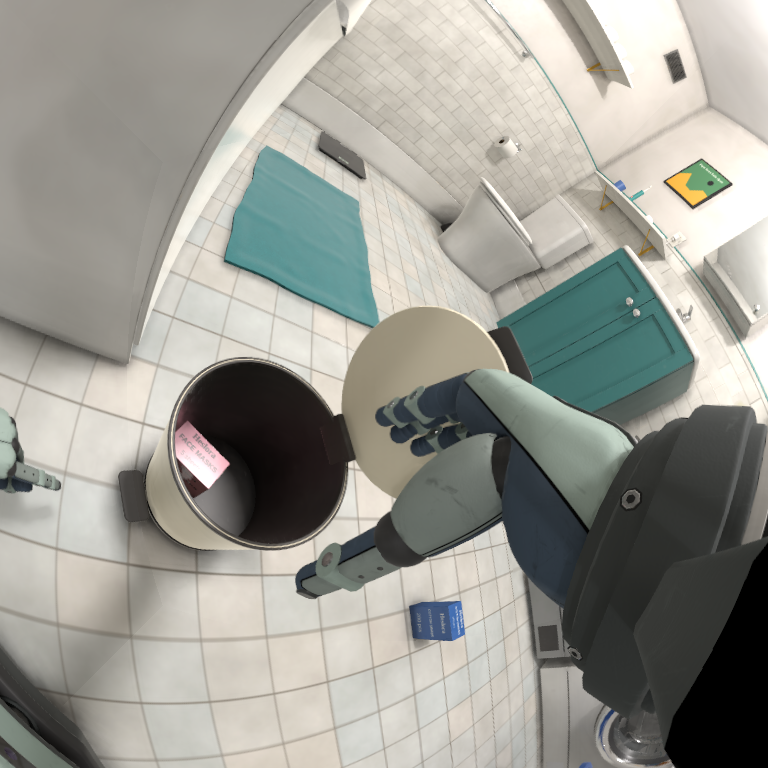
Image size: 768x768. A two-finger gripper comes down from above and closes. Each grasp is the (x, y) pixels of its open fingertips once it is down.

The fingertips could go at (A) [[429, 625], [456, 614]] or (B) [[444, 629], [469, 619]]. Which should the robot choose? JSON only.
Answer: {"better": "A", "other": "finger_hits_object"}

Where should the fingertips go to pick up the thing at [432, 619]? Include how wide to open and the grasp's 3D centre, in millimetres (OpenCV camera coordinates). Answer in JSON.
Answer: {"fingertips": [[441, 642], [446, 600]], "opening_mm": 90, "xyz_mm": [118, 462, 516]}

